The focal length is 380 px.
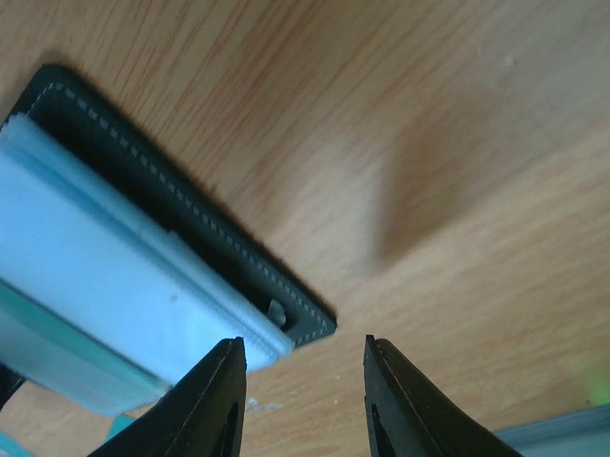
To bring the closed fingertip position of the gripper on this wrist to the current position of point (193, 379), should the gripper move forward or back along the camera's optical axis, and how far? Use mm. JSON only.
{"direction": "back", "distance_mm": 25}

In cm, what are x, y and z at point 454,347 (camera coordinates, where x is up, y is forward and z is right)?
(-4.0, 12.2, 5.0)

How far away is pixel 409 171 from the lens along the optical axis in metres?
0.086

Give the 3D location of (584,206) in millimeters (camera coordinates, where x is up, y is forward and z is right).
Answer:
(4, 84, 64)

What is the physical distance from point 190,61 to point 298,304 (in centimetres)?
7.2

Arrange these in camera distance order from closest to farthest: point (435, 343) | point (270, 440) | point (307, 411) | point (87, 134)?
point (87, 134) → point (435, 343) → point (307, 411) → point (270, 440)

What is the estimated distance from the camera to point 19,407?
218mm

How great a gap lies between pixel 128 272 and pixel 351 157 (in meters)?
0.069

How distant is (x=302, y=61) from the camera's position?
7.4 cm

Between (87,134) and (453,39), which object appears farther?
(87,134)

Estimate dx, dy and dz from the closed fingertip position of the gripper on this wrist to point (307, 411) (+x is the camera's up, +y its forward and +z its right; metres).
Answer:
(-0.049, 0.070, 0.002)

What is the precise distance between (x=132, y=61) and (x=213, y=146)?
0.024 m

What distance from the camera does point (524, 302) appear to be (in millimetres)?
105

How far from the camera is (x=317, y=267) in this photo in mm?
109

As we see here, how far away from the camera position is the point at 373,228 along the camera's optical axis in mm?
97

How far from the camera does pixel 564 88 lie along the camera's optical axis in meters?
0.070

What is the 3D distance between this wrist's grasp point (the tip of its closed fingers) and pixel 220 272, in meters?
0.035

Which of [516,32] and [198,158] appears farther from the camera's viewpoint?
[198,158]

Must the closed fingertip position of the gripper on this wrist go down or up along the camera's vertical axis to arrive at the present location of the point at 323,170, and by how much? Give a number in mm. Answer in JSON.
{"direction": "up", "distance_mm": 47}

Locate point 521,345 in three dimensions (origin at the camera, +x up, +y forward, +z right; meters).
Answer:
(-0.037, 0.116, 0.069)

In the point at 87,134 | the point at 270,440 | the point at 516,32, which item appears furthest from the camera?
the point at 270,440

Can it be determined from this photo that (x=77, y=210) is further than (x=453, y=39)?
Yes

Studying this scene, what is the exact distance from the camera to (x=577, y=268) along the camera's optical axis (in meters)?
0.095

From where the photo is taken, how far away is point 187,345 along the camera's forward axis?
124 mm

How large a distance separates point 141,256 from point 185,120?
0.125 feet

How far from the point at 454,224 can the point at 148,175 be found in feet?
0.252

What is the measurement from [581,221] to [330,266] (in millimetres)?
62
